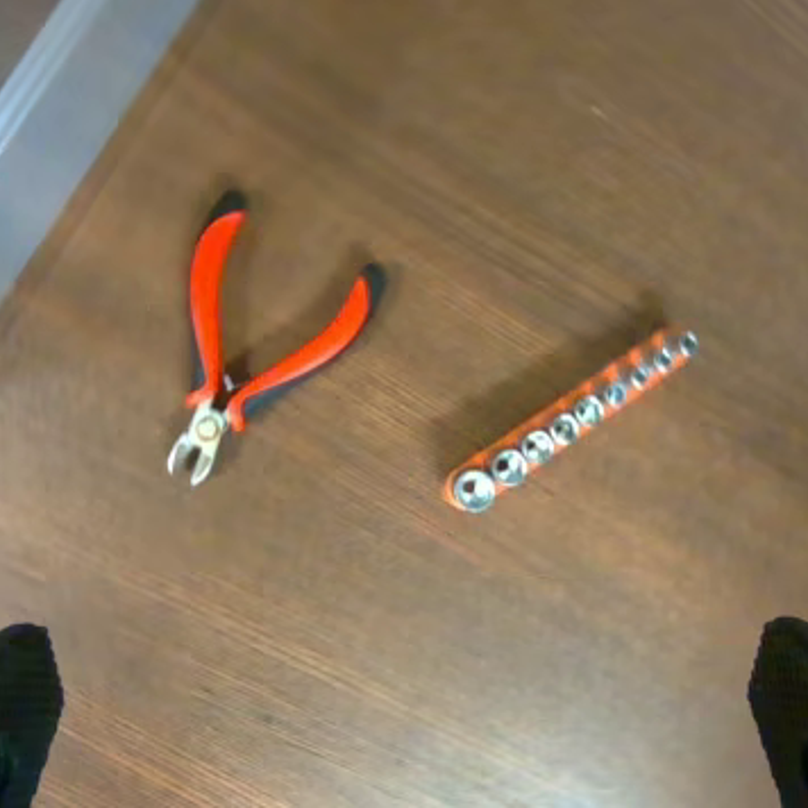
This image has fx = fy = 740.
Should the TCP slide left or right to align with the orange socket rail at 527,448? Answer: Right
Please estimate how far the orange socket rail at 527,448 lies ahead of the gripper tips along its pointing axis. Answer: 182 mm
